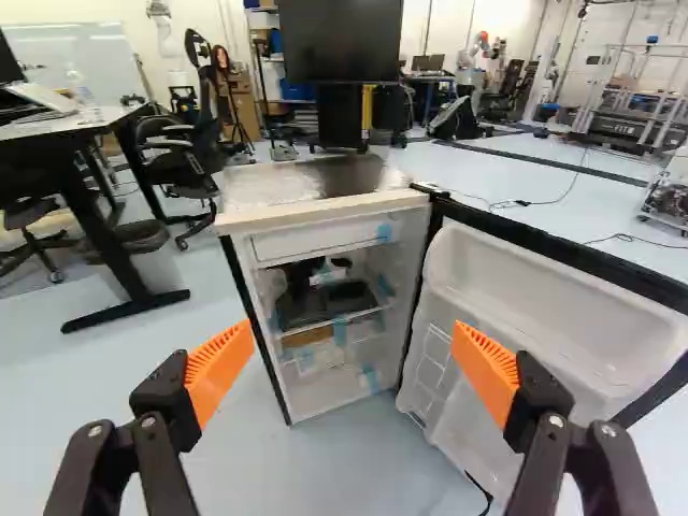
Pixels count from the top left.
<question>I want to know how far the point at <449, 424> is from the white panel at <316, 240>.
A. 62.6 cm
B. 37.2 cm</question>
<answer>A</answer>
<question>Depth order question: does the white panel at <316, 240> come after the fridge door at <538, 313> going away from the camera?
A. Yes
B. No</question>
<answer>A</answer>
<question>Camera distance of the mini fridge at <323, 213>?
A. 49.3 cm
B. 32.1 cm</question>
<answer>A</answer>
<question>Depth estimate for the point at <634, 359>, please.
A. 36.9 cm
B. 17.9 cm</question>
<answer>A</answer>
